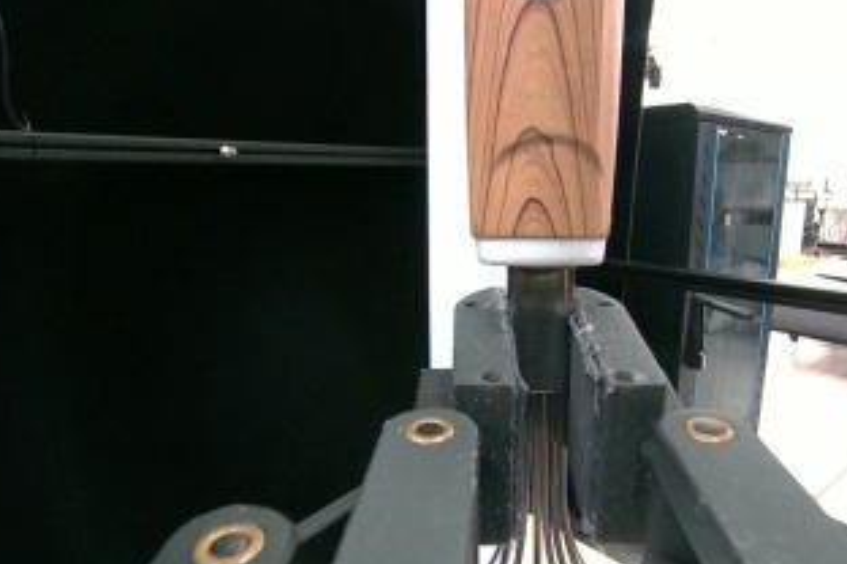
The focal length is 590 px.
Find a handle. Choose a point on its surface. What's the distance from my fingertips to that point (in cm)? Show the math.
Where the fingertips would meet: pixel (534, 345), depth ≈ 11.2 cm
Handle: pixel (541, 31), depth ≈ 8.4 cm
Forward = object depth - fingertip depth = 8.4 - 11.2 = -2.8 cm
Right of the fingertips ≈ -0.1 cm
Down from the fingertips ≈ -4.6 cm
Distance = √(forward² + right² + down²) = √((-2.8)² + (-0.1)² + (-4.6)²) = 5.4 cm
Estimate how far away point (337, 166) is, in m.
1.208
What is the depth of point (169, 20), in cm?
96.5
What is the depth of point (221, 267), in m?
1.103
